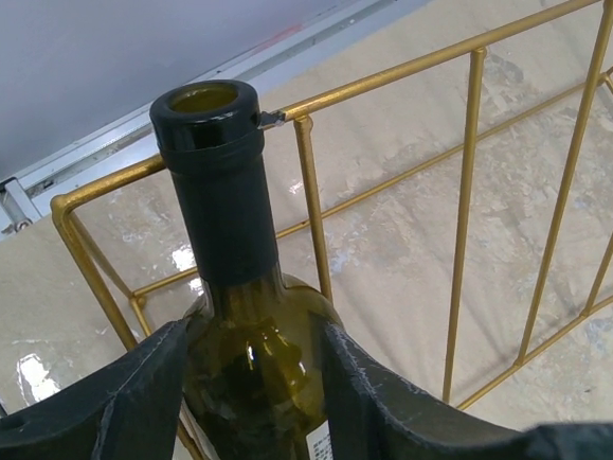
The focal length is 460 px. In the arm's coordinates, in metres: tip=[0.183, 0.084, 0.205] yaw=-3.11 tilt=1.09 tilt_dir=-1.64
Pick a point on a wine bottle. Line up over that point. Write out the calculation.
Wine bottle: pixel (252, 386)
Spot straight below the gripper: (252, 333)
Gap right in the picture ≈ 0.001 m
Gap up in the picture ≈ -0.017 m
Picture right, in the arm's axes = (cos(yaw), sin(yaw)) = (cos(-3.11), sin(-3.11)) = (-1.000, -0.032)
Picture up, in the arm's axes = (-sin(yaw), cos(yaw)) = (0.032, -1.000)
Move = gap right · picture right + gap up · picture up = 0.001 · (-1.000, -0.032) + (-0.017) · (0.032, -1.000) = (-0.002, 0.017) m
Target = tip + move = (0.183, 0.084) + (-0.002, 0.017) = (0.181, 0.101) m
Length of the move = √((-0.002)² + 0.017²) = 0.017 m
Lined up already (within 0.02 m)? 0.017 < 0.02, so yes
